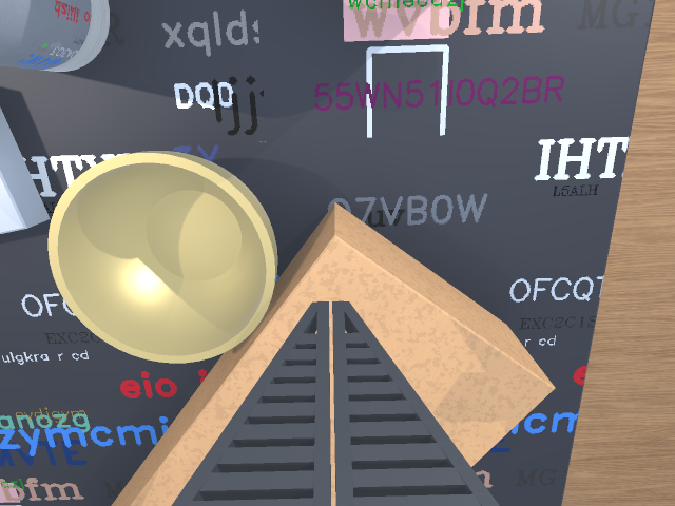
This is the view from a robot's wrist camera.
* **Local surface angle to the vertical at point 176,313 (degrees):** 30 degrees
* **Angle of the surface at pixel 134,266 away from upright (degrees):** 41 degrees
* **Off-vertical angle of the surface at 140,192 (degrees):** 42 degrees
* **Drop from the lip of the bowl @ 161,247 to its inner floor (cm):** 4.0 centimeters
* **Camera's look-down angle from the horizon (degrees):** 71 degrees
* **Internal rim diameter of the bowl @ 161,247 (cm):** 8.2 centimeters
